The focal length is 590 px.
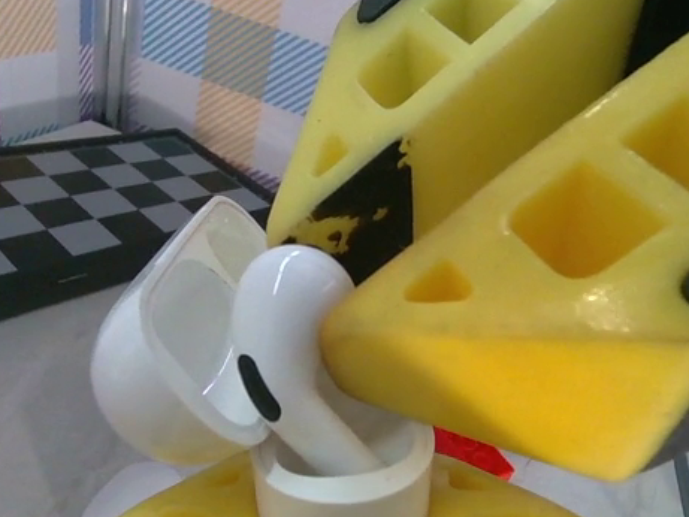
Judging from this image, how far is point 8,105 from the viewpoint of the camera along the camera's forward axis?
2.113 feet

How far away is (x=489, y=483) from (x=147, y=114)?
0.81m

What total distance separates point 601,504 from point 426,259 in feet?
1.41

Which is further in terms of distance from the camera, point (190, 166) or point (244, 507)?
point (190, 166)

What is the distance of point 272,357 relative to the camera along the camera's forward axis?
0.06 meters

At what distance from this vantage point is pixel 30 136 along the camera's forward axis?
69.2cm

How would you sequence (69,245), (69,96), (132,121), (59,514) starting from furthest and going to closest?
(132,121) → (69,96) → (69,245) → (59,514)

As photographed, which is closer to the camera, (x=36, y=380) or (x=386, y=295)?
(x=386, y=295)

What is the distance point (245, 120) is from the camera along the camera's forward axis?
29.58 inches

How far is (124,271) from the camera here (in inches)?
18.38

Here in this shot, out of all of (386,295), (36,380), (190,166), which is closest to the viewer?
(386,295)

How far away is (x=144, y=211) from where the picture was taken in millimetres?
504

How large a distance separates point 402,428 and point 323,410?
0.034 ft

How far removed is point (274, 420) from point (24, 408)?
14.03 inches

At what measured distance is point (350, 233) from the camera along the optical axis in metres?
0.07

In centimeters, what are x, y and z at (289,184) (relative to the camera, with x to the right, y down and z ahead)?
(-0.7, -0.9, 7.3)

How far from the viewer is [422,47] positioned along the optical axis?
0.249ft

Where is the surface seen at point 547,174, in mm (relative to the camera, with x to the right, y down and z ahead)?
(19, -8, 56)

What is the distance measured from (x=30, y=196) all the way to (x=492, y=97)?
0.49 m

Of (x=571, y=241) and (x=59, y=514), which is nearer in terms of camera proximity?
(x=571, y=241)

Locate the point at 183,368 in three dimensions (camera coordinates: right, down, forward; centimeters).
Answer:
(-1.7, 1.1, 6.1)

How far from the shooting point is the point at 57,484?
31.8 cm
